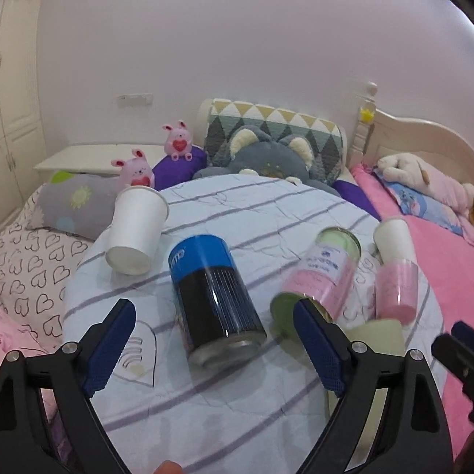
How wide is the blue-and-black can from the gripper's point of view? Tell me briefly.
The real width of the blue-and-black can is roughly 0.060m.
Need to know the nearer one: the white paper cup or the nightstand. Answer in a sentence.
Of the white paper cup and the nightstand, the shallower in depth is the white paper cup.
Measure the white paper cup at pixel (135,233) to the blue-and-black can at pixel (213,295), straight line. Answer in a sentence.
The Euclidean distance from the white paper cup to the blue-and-black can measures 0.112m.
